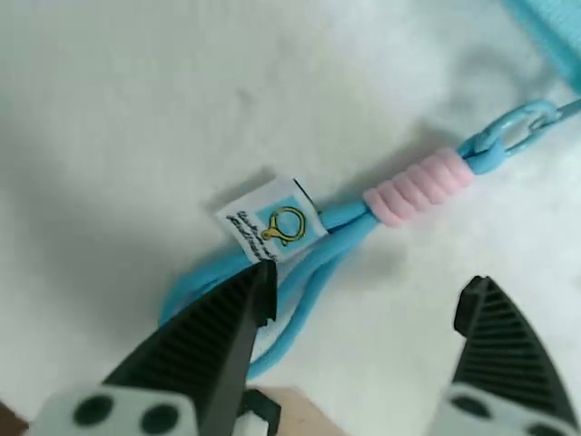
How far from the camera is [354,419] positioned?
176 mm

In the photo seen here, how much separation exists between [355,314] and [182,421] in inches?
3.83

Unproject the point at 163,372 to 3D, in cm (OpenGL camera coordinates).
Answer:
(-2.9, -3.3, -8.7)

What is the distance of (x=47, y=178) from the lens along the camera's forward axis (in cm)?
15.8

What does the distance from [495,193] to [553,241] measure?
0.027 m

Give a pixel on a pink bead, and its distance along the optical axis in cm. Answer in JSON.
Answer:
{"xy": [418, 186], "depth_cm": 14.1}

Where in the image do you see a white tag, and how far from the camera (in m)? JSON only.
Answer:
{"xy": [272, 222], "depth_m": 0.154}

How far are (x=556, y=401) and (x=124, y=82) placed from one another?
0.152 meters

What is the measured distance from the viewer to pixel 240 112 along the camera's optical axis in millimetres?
142

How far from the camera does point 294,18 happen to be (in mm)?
131

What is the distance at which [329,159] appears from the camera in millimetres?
144

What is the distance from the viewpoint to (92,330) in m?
0.179

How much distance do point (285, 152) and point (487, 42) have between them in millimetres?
73

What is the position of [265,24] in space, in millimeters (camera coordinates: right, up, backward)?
(-11, 62, -132)

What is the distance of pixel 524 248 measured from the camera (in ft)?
0.476

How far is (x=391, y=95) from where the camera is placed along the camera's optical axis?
0.135 m
